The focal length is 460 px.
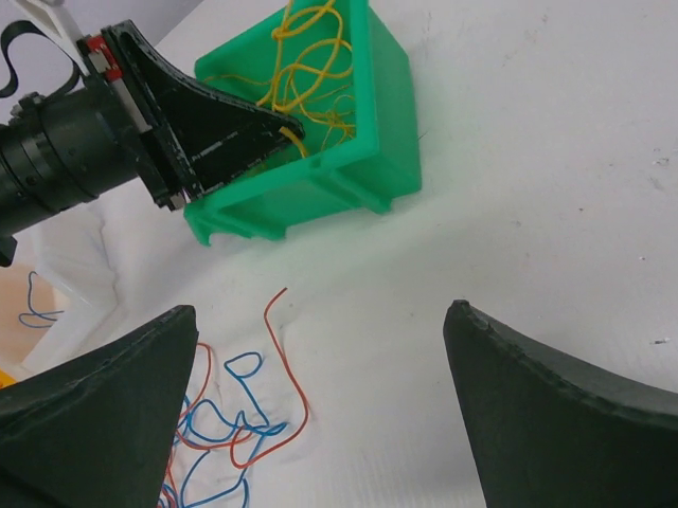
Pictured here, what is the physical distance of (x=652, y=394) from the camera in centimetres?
7.6

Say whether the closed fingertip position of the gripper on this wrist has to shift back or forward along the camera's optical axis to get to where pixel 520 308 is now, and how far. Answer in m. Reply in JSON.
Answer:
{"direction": "forward", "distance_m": 0.087}

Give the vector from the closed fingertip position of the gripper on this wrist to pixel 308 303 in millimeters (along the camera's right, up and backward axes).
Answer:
(-15, -15, -165)

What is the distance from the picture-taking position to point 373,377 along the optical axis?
0.270 meters

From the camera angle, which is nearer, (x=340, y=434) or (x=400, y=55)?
(x=340, y=434)

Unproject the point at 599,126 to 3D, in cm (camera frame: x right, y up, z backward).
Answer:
(13.7, 6.7, -24.5)

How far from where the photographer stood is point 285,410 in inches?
11.67

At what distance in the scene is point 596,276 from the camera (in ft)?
0.728

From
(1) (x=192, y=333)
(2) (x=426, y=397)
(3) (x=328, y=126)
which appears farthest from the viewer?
(3) (x=328, y=126)

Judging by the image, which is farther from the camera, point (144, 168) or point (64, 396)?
point (144, 168)

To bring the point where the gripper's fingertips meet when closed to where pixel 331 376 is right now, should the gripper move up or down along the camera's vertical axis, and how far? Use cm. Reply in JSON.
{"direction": "down", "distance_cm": 5.7}

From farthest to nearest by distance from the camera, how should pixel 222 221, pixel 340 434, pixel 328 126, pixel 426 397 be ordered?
1. pixel 328 126
2. pixel 222 221
3. pixel 340 434
4. pixel 426 397

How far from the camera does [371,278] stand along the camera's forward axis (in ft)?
0.958

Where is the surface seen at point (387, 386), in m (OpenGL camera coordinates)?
(0.027, -0.076, -0.263)

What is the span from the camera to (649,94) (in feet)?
0.774

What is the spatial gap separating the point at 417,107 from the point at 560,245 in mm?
138

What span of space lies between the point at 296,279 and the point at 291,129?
0.104m

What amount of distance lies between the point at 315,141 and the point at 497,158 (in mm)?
130

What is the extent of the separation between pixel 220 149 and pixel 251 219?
0.174ft

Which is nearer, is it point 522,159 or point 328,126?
point 522,159

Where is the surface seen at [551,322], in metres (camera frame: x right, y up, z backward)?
(0.104, -0.033, -0.226)

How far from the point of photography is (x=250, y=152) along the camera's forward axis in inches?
11.59

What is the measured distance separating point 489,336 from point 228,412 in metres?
0.260

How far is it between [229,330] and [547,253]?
9.02 inches

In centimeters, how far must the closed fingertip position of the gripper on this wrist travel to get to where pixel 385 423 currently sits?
13.6

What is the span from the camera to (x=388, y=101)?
0.888 feet

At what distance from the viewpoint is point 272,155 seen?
1.005 ft
